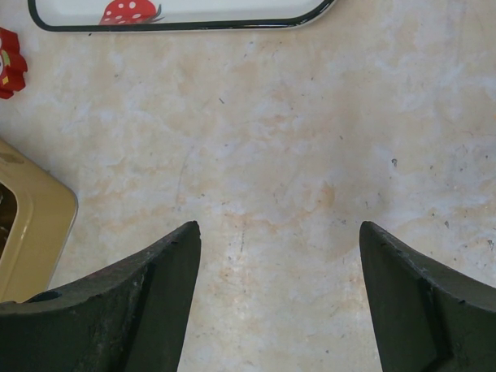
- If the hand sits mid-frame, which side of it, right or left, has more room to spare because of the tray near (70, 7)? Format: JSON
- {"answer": "right"}
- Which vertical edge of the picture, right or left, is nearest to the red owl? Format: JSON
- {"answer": "left"}
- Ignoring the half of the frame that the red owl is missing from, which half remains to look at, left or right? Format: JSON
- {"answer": "left"}
